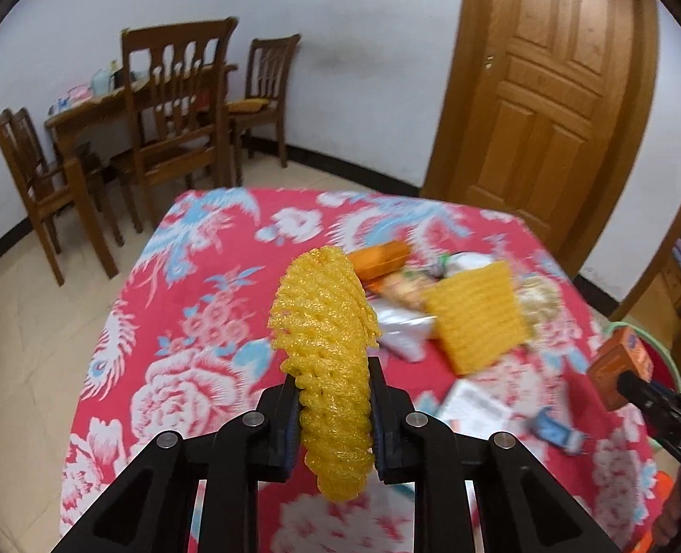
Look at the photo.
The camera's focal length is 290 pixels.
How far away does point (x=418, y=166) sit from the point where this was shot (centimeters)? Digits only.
146
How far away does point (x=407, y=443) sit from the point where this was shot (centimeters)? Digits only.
7
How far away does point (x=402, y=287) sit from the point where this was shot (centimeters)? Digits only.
25
